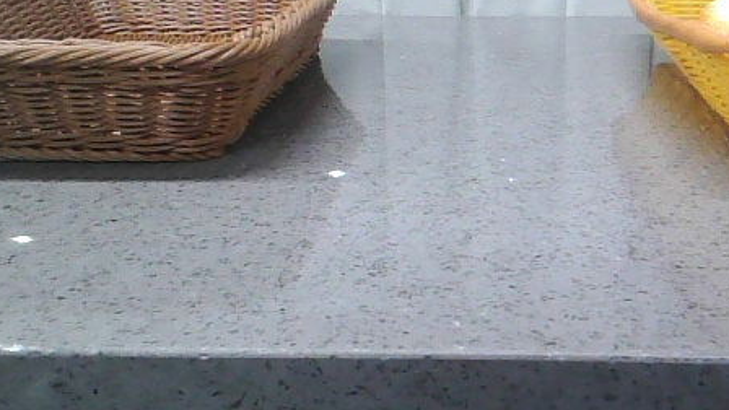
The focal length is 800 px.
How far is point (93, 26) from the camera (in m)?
0.65
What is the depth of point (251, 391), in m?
0.26
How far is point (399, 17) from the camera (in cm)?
83.8
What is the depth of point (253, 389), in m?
0.26
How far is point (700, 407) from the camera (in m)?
0.26
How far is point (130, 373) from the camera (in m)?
0.26
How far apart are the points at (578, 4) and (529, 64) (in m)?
0.08
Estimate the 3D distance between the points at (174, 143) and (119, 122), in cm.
2.7
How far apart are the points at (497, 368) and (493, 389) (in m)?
0.008
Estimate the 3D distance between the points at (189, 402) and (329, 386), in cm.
4.7
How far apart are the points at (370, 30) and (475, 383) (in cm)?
66.0
